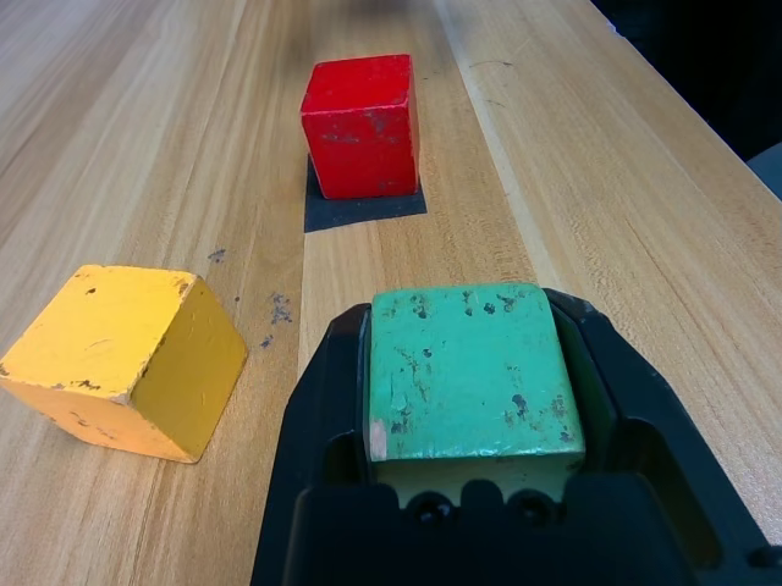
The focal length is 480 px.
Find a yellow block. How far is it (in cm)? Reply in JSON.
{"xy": [131, 359], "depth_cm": 11.2}
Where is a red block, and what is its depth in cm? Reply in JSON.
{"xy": [359, 121], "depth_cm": 17.3}
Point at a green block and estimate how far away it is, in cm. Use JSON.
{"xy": [471, 393], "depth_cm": 9.1}
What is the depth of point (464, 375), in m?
0.094
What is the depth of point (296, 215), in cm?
19.9
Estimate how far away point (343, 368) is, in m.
0.095
